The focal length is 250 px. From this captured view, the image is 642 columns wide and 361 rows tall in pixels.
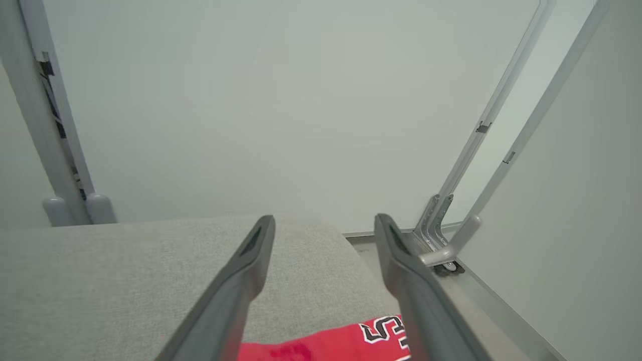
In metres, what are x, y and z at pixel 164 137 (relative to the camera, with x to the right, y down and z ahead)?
(-0.310, -0.123, 0.488)

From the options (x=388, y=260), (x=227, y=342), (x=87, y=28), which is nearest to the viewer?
(x=227, y=342)

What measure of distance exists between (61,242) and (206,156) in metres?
0.315

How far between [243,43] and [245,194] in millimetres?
314

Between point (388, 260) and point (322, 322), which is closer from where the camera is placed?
point (388, 260)

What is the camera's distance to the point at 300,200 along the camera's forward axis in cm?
64.6

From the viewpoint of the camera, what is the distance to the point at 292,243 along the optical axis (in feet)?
1.068

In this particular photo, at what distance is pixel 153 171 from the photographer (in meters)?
0.519

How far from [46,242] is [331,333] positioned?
30.2cm

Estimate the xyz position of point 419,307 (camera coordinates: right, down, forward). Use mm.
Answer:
(26, 29, 66)

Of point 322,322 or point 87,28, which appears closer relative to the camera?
point 322,322

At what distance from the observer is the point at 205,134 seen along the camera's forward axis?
0.504 m

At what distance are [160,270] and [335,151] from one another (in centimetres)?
43.9

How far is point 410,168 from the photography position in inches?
26.18

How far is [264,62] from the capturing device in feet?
1.505

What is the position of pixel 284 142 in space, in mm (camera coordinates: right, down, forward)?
(-82, -126, 550)

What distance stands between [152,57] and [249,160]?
0.244 m

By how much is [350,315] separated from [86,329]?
21.8 cm

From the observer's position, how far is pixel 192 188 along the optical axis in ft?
1.840

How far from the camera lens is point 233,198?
1.967 feet

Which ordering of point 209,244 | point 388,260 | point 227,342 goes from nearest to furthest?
point 227,342
point 388,260
point 209,244

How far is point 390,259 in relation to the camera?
3.19 inches
